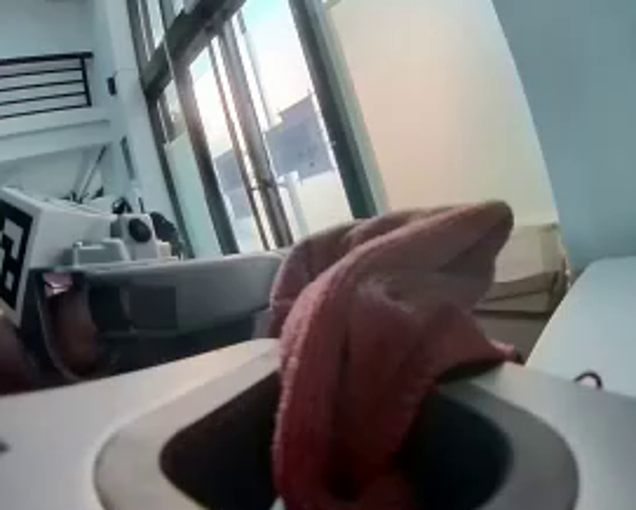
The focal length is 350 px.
### Check whether the spot at 12,109 lies at a greater depth than the spot at 167,278. Write 1 for yes and 0 for no.
1

### How much distance separates the camera from the spot at 562,1? Roughly is fine. Use a full sentence.
The z-distance from the camera to the spot at 562,1 is 2 feet.

### Which lies at the greater depth: the spot at 423,45 or the spot at 264,238? Use a full sentence.
For the spot at 423,45 versus the spot at 264,238, the deeper object is the spot at 264,238.

